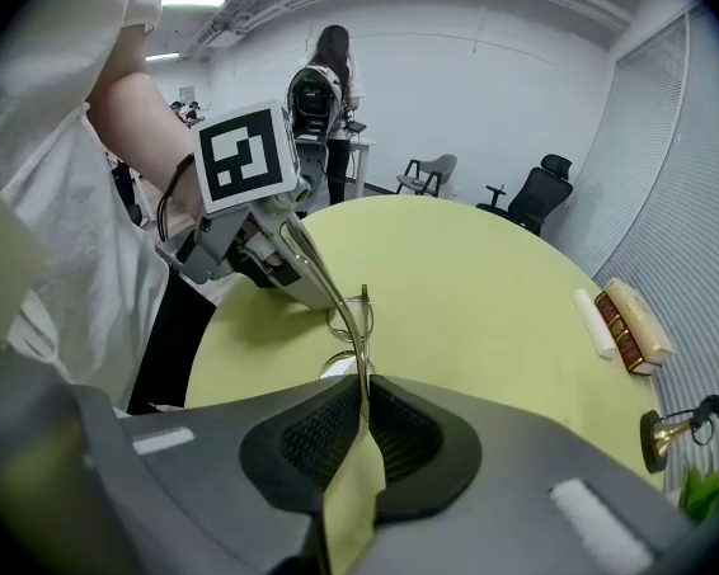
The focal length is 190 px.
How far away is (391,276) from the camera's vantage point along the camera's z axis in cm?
27.9

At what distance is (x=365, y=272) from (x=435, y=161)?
2153mm

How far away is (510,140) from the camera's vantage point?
1338 mm

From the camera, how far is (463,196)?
6.600ft

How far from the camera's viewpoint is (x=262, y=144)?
9.2 centimetres

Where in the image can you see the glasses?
(347,319)

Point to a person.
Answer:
(333, 48)

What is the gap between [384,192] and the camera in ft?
8.553

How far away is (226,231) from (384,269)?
0.706ft

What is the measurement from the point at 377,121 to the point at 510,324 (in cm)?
289.9

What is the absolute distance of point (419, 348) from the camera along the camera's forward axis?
202 millimetres

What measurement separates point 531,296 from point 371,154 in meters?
2.857

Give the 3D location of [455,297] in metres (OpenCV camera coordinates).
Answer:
(0.140, 0.016, 0.262)

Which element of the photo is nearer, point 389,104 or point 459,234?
point 459,234

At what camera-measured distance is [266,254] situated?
0.479 feet

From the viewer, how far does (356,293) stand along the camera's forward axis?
0.811 ft

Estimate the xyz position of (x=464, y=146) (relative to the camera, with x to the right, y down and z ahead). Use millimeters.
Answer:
(1175, -1581, 1673)

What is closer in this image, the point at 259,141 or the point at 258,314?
the point at 259,141
